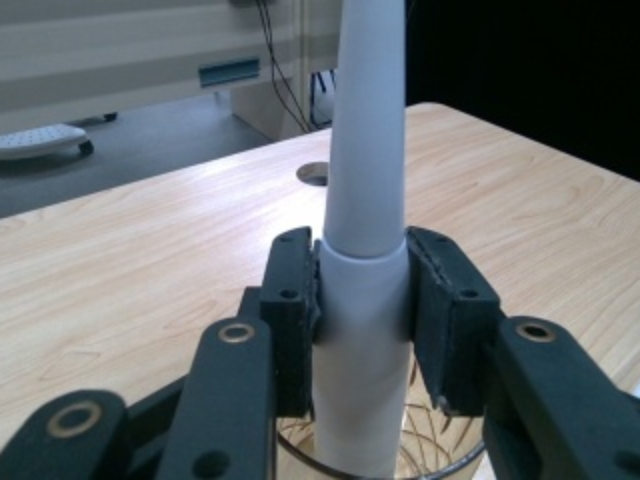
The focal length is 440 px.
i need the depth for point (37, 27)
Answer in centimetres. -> I'd say 101.8 centimetres.
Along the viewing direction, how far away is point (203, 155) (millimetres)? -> Around 1642 millimetres.
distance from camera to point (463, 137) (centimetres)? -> 50.5 centimetres.
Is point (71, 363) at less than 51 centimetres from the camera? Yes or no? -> Yes.
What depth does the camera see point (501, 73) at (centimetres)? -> Somewhere near 106.3 centimetres.
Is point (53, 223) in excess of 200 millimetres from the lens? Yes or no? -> Yes.
